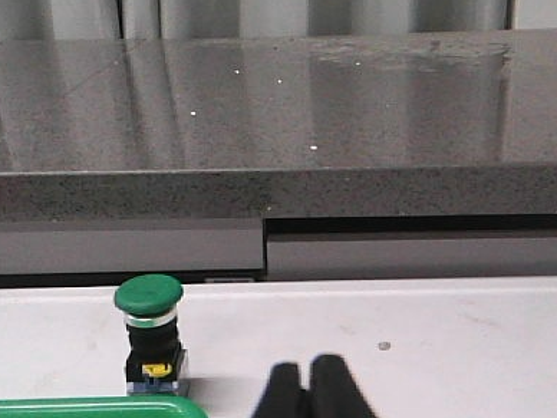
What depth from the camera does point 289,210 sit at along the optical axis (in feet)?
1.734

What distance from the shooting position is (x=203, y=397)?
1.416 feet

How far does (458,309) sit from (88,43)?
776 mm

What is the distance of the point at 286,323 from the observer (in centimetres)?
50.6

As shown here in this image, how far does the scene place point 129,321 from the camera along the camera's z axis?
0.393m

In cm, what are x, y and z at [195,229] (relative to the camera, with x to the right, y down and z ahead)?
(-6.4, 1.6, 55.3)

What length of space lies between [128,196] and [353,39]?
616mm

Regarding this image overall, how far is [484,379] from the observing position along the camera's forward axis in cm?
43.6

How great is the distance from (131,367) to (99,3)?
82.3cm

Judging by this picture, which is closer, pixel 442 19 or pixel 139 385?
pixel 139 385

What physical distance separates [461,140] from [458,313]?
5.77 inches

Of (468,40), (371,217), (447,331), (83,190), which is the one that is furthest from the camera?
(468,40)

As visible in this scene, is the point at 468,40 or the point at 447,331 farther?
the point at 468,40

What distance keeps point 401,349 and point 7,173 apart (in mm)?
311

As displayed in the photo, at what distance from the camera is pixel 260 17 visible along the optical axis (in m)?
1.138

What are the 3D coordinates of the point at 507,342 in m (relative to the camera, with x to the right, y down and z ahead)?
(0.154, 0.090, 0.472)

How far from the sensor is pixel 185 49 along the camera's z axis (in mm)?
1015

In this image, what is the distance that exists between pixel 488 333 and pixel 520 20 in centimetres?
73.5

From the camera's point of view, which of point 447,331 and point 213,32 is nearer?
point 447,331

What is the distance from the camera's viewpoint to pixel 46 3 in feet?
3.721

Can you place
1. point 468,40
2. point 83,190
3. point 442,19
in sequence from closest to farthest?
point 83,190, point 468,40, point 442,19

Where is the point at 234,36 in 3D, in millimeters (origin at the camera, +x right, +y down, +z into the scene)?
(-71, -282, 1168)

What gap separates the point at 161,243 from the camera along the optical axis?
560 millimetres
